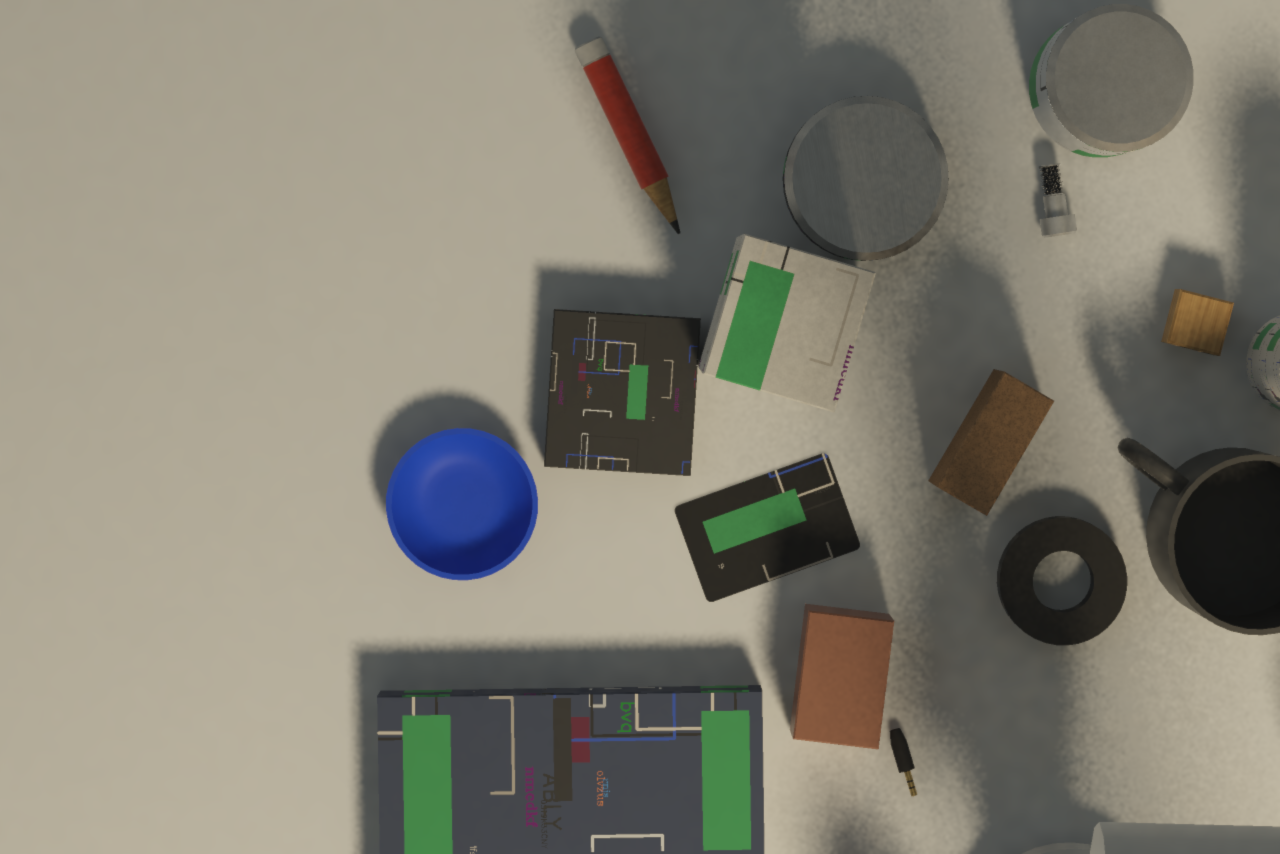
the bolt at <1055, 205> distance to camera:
2.39 m.
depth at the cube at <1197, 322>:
2.38 m.
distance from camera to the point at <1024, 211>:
2.41 m.
